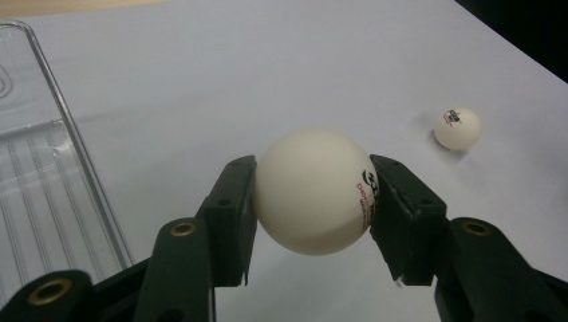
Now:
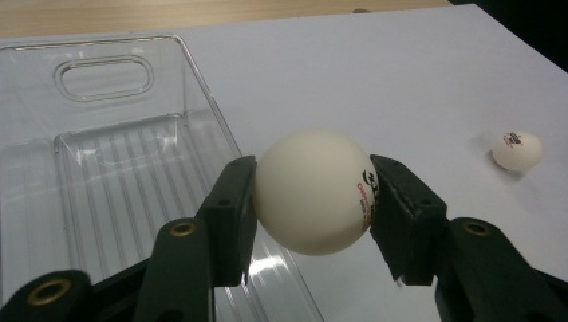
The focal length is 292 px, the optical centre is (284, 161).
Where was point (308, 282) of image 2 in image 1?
[226, 307]
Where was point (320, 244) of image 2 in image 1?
on the gripper
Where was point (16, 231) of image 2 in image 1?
out of view
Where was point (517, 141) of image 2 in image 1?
[456, 119]
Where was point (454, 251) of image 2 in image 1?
on the gripper
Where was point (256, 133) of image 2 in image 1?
[167, 135]
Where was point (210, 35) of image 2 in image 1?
[113, 22]
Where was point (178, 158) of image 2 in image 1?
[64, 176]
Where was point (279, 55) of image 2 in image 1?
[198, 41]
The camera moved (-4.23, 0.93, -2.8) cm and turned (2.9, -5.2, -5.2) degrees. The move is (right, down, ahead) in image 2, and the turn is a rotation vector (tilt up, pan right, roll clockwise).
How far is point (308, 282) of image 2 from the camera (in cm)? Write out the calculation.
Match in image 1: (226, 307)
Lens distortion: small
Without the rotation = (226, 307) rotated by (-2.9, 5.2, 5.2) degrees = (238, 319)
Shift in x = 238 − 308 = -70 px
Pixels from centre = 238 − 284 = -46 px
Depth = (focal length × move right − pixels from centre × move ahead) / shift = (292 × (-4.23) − (-46) × (-2.8)) / (-70) = (-1235.16 − 128.8) / (-70) = -1363.96 / (-70) = 19.5 cm
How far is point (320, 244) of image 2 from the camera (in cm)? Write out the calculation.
Match in image 1: it moves with the camera, so can't triangulate
Depth ≈ 7.1 cm
